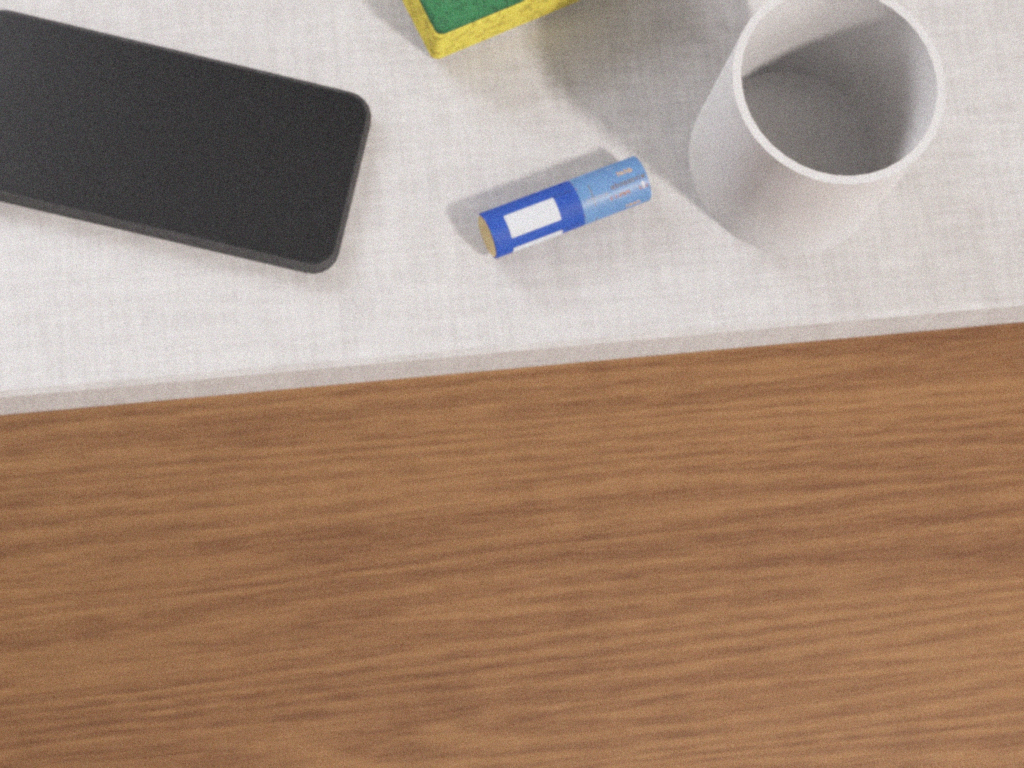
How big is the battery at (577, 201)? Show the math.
True size ≈ 6.7 cm
Endpoints: (482, 238), (647, 176)
Size in the image = √((647 − 482)² + (238 − 176)²) = 176 px
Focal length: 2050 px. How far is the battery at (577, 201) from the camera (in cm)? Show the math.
Distance = focal length × true size / size in the image = 2050 × 6.7 / 176 = 78.0 cm
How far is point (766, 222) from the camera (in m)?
0.770
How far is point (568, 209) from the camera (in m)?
0.772
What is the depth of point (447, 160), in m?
0.791
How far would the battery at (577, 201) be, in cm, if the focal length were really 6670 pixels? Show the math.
Distance = focal length × true size / size in the image = 6670 × 6.7 / 176 = 253.9 cm
